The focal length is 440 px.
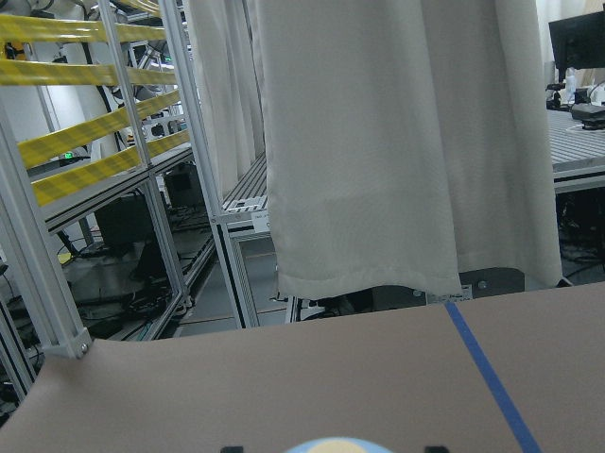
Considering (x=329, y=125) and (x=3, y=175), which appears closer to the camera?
(x=3, y=175)

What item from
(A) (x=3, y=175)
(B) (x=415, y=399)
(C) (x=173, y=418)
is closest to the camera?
(B) (x=415, y=399)

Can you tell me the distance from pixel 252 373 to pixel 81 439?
147 millimetres

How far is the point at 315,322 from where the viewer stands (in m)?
0.47

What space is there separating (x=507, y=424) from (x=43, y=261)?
16.86 inches

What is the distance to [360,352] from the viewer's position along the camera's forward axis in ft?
1.32

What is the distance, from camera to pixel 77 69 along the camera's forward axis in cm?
176.8

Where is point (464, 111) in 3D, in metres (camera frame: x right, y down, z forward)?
(0.351, -0.253, 0.950)

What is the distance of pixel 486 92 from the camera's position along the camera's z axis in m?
0.93

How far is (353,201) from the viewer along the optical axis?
102.0 cm

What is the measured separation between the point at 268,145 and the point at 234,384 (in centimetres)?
68.4

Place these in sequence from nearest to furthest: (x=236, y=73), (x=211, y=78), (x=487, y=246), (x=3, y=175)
(x=3, y=175) < (x=487, y=246) < (x=211, y=78) < (x=236, y=73)

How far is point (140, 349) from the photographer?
47.1cm

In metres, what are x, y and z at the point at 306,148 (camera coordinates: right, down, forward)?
(0.010, -0.179, 0.980)

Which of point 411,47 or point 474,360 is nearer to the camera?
point 474,360

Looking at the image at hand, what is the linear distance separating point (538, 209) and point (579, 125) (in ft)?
2.07

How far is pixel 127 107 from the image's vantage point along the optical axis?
2.10 m

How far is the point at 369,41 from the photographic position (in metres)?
0.90

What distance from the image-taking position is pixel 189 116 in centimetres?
97.7

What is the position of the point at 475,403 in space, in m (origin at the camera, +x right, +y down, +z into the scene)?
(0.125, 0.127, 0.318)

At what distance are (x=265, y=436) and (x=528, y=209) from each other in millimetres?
817

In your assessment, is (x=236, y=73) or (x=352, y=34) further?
(x=236, y=73)

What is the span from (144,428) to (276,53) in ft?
2.54
